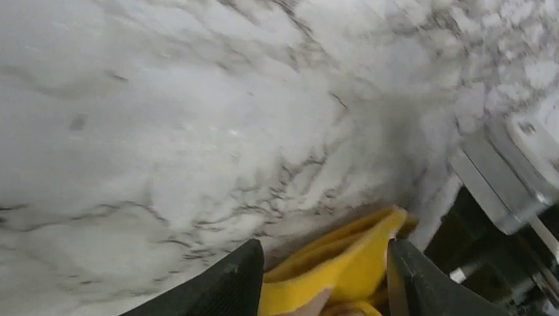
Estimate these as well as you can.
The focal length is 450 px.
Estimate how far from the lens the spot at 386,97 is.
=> 25.4 cm
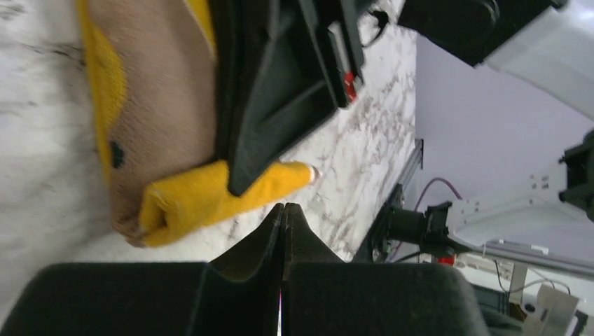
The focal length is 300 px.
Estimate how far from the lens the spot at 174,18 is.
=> 13.8 cm
